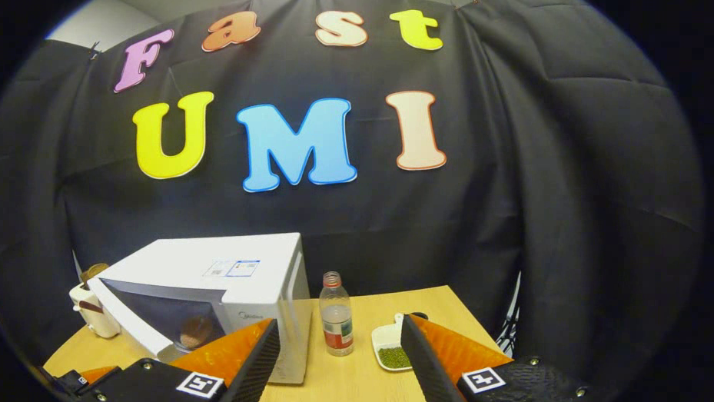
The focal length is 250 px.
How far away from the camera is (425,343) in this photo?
100 millimetres

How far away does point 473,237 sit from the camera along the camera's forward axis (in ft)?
2.273

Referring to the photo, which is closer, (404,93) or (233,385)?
(233,385)

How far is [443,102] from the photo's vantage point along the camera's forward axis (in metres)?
0.706

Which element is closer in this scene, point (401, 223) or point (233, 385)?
point (233, 385)

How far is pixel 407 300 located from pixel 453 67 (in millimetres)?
879

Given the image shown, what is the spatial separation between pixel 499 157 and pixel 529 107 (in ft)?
0.757

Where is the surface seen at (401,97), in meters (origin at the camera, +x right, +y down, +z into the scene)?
(0.142, -0.364, 0.690)

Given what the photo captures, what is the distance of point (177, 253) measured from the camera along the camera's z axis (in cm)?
38.8

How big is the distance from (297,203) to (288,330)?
428mm

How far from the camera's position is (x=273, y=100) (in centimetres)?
65.2

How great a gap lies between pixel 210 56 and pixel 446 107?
83.2cm

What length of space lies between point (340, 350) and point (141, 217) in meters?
0.771

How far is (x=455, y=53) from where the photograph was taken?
712 mm

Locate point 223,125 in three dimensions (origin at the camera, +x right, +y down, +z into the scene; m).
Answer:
(-0.395, -0.267, 0.631)

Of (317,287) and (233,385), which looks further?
(317,287)

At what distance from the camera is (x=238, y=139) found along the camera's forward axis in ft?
2.103

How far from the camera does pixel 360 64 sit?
68.6 cm

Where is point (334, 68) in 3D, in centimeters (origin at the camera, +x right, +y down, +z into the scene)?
(-6.0, -48.2, 67.5)

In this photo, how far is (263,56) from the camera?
63.9 cm

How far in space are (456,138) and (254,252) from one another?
66.7cm
